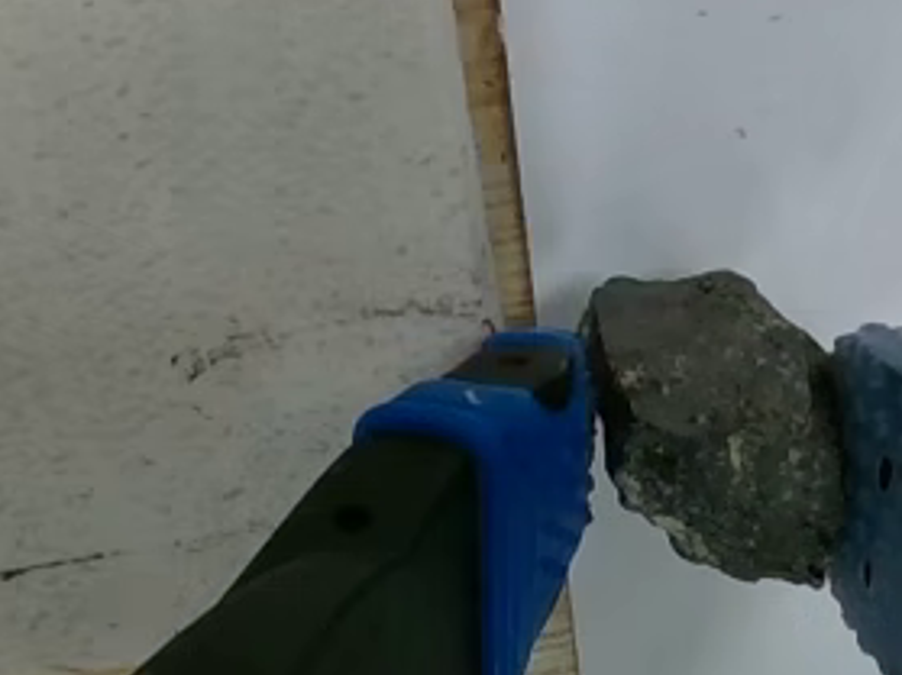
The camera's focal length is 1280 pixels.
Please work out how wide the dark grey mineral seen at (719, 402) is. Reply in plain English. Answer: The dark grey mineral seen at (719, 402) is roughly 2.2 centimetres across.
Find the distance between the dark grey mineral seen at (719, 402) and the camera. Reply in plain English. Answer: The dark grey mineral seen at (719, 402) appears at a camera distance of 12.0 centimetres.
